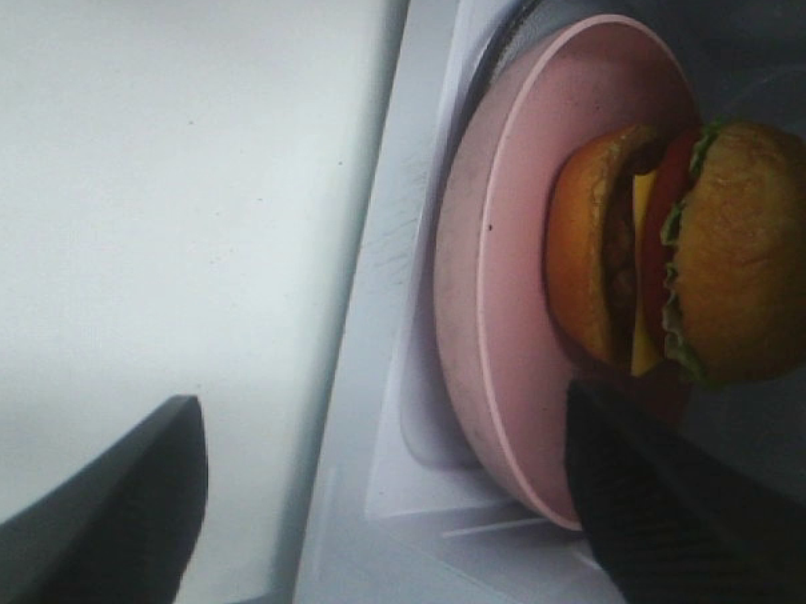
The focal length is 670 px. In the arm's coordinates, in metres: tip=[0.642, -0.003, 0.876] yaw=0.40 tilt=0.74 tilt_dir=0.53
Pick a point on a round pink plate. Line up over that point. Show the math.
Round pink plate: at (506, 230)
Where the gripper would land: (103, 278)
Offset right in the picture: about 0.141 m
Offset up in the picture: about 0.002 m
Picture right, in the arm's axes = (cos(yaw), sin(yaw)) = (cos(0.40), sin(0.40)) = (0.921, 0.389)
Picture up, in the arm's axes = (-sin(yaw), cos(yaw)) = (-0.389, 0.921)
Move = offset right * picture right + offset up * picture up = 0.141 * (0.921, 0.389) + 0.002 * (-0.389, 0.921) = (0.129, 0.057) m
Target = tip + move = (0.642, -0.003) + (0.129, 0.057) = (0.771, 0.054) m
Distance to move = sqrt(0.129^2 + 0.057^2) = 0.141 m
Lined up before moving (within 0.02 m)? 0.141 >= 0.02, so no
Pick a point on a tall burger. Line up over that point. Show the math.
Tall burger: at (699, 252)
Where the gripper would land: (103, 278)
Offset right in the picture: about 0.154 m
Offset up in the picture: about 0.004 m
Picture right, in the arm's axes = (cos(yaw), sin(yaw)) = (cos(0.40), sin(0.40)) = (0.921, 0.389)
Picture up, in the arm's axes = (-sin(yaw), cos(yaw)) = (-0.389, 0.921)
Move = offset right * picture right + offset up * picture up = 0.154 * (0.921, 0.389) + 0.004 * (-0.389, 0.921) = (0.140, 0.064) m
Target = tip + move = (0.642, -0.003) + (0.140, 0.064) = (0.782, 0.061) m
Distance to move = sqrt(0.140^2 + 0.064^2) = 0.154 m
Lined up before moving (within 0.02 m)? 0.154 >= 0.02, so no
